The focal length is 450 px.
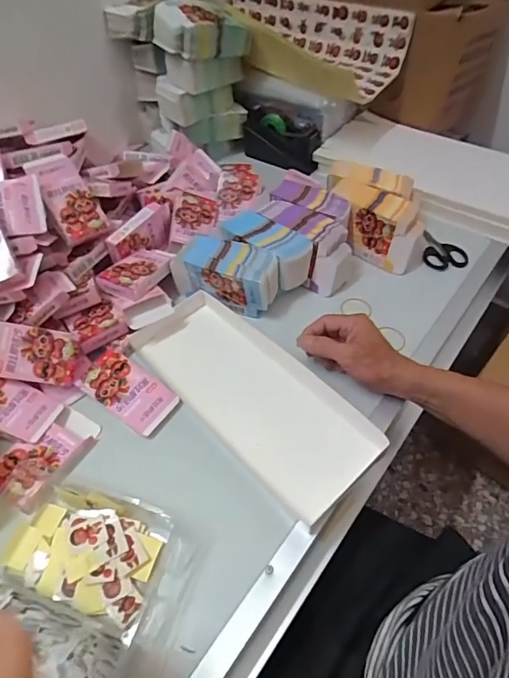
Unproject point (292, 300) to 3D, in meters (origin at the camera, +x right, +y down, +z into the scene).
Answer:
(0.057, -0.059, 0.686)

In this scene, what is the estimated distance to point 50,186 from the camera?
24.71 inches

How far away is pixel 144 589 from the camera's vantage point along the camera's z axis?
0.439 m

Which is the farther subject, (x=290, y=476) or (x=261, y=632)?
(x=290, y=476)

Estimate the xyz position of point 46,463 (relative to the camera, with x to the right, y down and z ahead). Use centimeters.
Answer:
(-23.5, 14.1, 51.4)

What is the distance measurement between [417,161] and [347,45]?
305 mm

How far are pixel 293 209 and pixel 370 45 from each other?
521 mm

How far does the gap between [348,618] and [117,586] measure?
26.3 centimetres

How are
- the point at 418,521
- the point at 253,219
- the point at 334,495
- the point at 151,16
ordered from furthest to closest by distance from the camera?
the point at 418,521 > the point at 151,16 > the point at 253,219 > the point at 334,495

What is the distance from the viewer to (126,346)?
0.619m

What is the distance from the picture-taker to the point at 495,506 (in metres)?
1.159

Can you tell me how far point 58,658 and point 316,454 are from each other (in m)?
0.307

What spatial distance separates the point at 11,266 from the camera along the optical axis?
0.528 m

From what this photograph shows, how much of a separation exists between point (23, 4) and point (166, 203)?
0.522m

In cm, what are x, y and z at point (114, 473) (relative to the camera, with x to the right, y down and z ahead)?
(-15.8, 15.2, 51.3)

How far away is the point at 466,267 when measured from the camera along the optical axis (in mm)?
727

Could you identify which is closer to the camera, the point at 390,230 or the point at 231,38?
the point at 390,230

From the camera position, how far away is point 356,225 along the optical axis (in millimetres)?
716

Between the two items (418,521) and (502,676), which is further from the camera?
(418,521)

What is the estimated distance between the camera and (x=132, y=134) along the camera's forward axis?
1.025 m

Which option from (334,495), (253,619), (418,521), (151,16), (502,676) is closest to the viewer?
(502,676)

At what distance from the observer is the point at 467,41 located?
34.85 inches

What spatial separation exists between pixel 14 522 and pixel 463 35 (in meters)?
1.080
